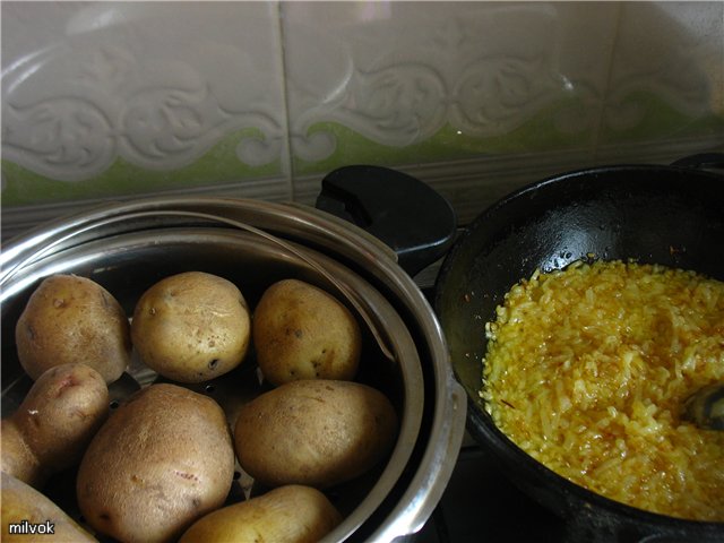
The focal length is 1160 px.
- width across the raw potato at (315, 432): 6 centimetres
- camera depth of the raw potato at (315, 432): 60 centimetres
- the pot handle at (391, 212) major axis length: 9 centimetres
- longest side of the raw potato at (315, 432): 9 centimetres
- Distance (the raw potato at (315, 432), the pot handle at (391, 212)): 16 centimetres
